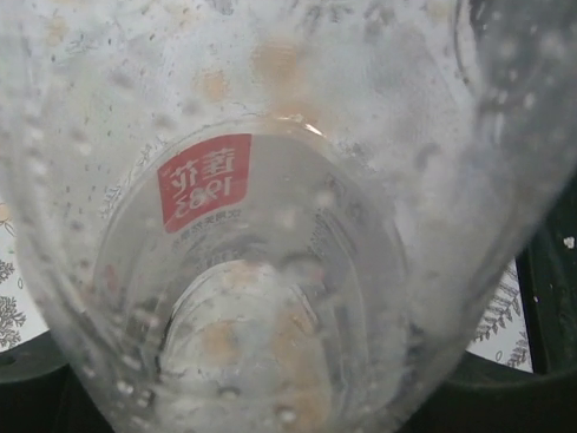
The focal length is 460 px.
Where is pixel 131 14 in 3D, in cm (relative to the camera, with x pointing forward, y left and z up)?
(26.0, 9.0, 11.6)

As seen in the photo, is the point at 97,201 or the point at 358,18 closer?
the point at 97,201

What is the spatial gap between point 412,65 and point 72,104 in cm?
19.0

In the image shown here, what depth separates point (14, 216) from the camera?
23.8cm

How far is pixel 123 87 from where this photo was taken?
0.25 metres

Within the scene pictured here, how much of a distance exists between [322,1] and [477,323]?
0.638 ft

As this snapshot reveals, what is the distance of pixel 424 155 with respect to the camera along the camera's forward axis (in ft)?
0.82

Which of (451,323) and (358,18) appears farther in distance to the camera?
(358,18)

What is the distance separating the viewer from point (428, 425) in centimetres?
6.8

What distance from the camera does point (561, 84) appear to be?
0.879ft

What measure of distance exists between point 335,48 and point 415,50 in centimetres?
4.5

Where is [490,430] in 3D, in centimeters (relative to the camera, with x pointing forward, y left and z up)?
(5.4, -2.3, -2.4)

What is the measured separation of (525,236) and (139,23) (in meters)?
0.24

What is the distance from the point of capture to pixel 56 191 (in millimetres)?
236

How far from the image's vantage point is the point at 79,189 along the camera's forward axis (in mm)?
236

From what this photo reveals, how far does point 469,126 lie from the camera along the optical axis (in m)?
0.26

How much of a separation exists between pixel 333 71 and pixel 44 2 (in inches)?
6.88

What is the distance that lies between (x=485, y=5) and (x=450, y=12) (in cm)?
2.0

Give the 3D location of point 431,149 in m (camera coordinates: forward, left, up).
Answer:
(0.251, -0.075, 0.035)

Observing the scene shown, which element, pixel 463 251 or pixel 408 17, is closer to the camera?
pixel 463 251

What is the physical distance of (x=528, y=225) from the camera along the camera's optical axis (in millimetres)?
254
